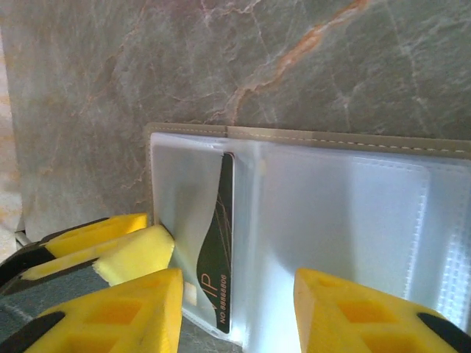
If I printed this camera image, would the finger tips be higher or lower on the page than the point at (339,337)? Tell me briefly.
In the camera image, the finger tips appear higher than the point at (339,337).

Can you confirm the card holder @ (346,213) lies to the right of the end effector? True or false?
true

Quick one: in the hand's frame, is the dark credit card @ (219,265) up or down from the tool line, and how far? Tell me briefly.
Move the gripper 23 mm down.

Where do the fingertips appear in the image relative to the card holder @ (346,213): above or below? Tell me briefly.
In the image, the fingertips are below the card holder @ (346,213).

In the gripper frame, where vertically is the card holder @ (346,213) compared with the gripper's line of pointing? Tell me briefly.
About 21 mm up.

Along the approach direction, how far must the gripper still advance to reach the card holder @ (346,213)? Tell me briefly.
Close to 8 mm.

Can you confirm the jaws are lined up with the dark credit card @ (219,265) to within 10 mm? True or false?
false

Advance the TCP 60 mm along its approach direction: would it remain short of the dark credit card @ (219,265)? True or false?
false

